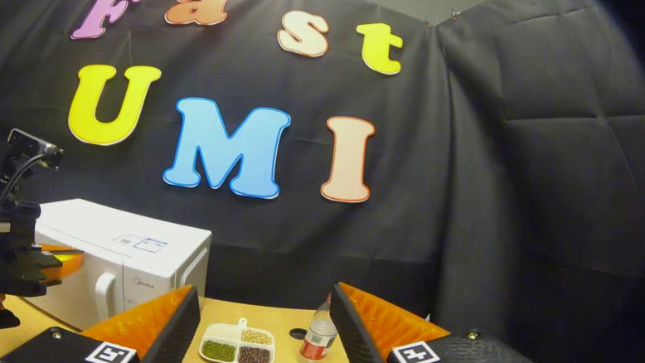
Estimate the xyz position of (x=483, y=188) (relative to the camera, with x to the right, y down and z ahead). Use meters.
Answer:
(0.495, 0.025, 0.703)

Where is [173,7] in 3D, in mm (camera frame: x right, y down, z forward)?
(-498, -737, 661)

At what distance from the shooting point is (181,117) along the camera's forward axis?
680 millimetres

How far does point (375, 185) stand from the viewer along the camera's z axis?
32.90 inches

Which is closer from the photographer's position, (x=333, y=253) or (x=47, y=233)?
(x=47, y=233)

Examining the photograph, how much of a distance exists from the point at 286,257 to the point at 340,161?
36.7 cm

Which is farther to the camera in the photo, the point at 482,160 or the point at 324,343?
the point at 482,160

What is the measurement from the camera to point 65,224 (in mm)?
313

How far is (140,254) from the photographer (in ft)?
1.090

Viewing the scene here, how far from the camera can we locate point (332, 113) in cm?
80.6

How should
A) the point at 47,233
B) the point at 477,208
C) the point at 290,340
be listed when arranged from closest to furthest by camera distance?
the point at 47,233 → the point at 290,340 → the point at 477,208

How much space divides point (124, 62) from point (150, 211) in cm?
58.1

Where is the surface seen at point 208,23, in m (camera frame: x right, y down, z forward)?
(-0.356, -0.623, 0.699)

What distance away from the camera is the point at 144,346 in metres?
0.066

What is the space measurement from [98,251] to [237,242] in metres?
0.467

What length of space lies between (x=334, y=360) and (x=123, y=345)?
544 millimetres

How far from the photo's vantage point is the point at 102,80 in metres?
0.587

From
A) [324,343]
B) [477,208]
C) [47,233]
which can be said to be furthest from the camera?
[477,208]

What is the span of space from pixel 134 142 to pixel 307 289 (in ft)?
2.456

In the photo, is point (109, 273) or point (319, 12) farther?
point (319, 12)

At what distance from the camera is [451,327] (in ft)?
2.053

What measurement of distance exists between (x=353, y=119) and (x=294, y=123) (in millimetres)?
190

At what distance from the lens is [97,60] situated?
0.574 metres
